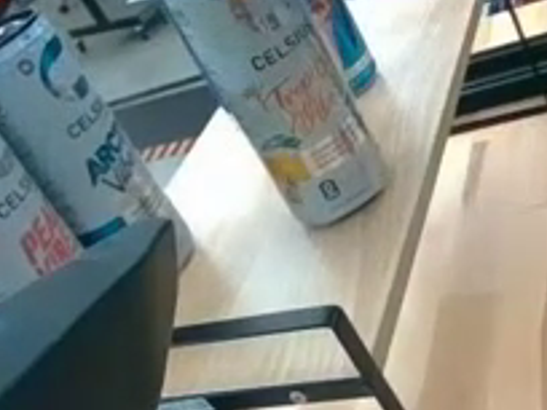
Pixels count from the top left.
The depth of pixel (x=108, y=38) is 4695 mm.
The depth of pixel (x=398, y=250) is 407 mm.
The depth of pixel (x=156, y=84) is 3787 mm.
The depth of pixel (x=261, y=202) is 505 mm.
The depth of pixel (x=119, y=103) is 3837 mm.
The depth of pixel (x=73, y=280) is 89 mm.
